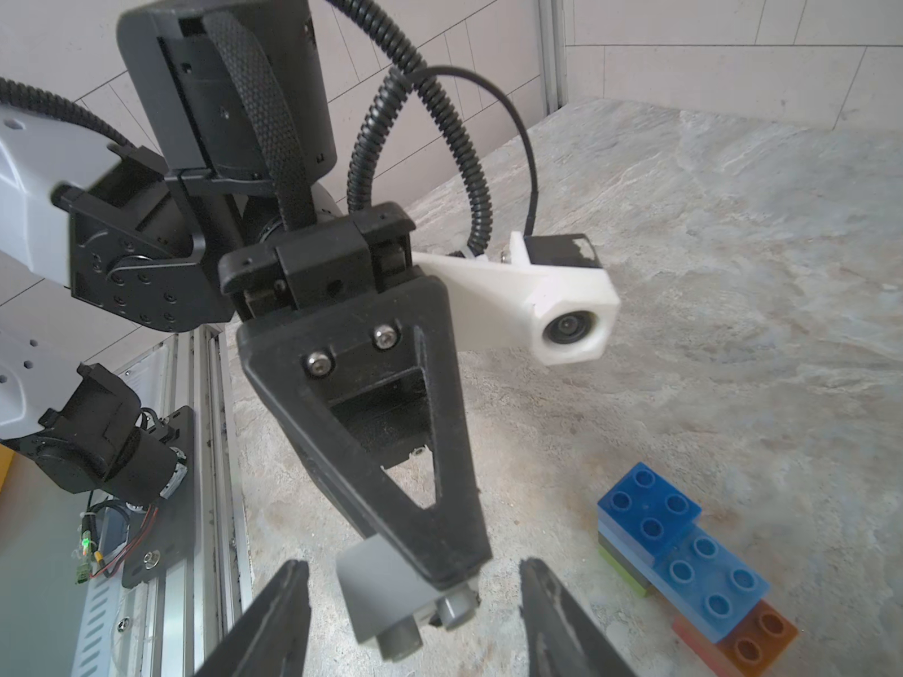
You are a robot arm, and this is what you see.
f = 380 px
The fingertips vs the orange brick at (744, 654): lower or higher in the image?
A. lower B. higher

B

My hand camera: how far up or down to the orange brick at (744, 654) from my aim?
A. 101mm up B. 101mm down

B

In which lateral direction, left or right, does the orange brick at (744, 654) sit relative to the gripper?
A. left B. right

B

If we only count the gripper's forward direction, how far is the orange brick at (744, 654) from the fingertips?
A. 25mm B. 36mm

B

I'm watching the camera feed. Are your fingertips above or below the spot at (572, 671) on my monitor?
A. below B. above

B

